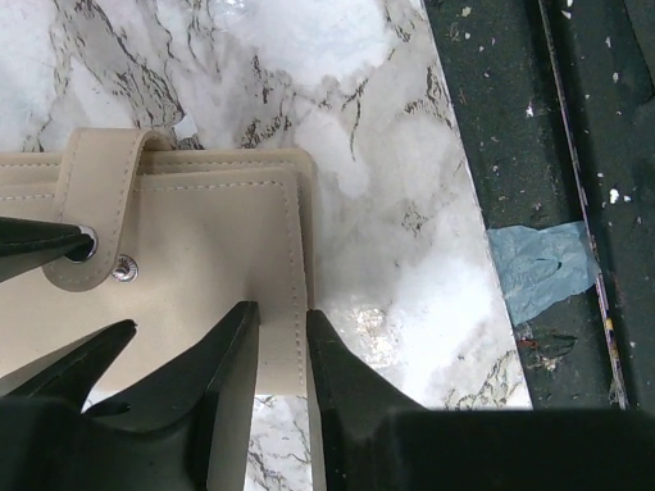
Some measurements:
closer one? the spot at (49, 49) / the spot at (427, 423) Of the spot at (49, 49) and the spot at (427, 423), the shallower in depth is the spot at (427, 423).
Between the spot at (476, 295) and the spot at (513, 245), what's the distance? Between the spot at (476, 295) and the spot at (513, 245), the distance is 2.4 cm.
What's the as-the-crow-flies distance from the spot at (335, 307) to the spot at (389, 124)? The vector from the spot at (335, 307) to the spot at (389, 124) has a length of 5.9 cm.
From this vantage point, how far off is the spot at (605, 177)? The spot at (605, 177) sits 14.4 cm from the camera.
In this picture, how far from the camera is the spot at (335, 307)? In this image, the depth of the spot at (335, 307) is roughly 16.1 cm.
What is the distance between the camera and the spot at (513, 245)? The depth at the spot at (513, 245) is 16.7 cm.
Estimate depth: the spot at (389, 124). The distance between the lens and the spot at (389, 124) is 14.1 cm.
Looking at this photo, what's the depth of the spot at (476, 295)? The camera sees the spot at (476, 295) at a depth of 15.7 cm.
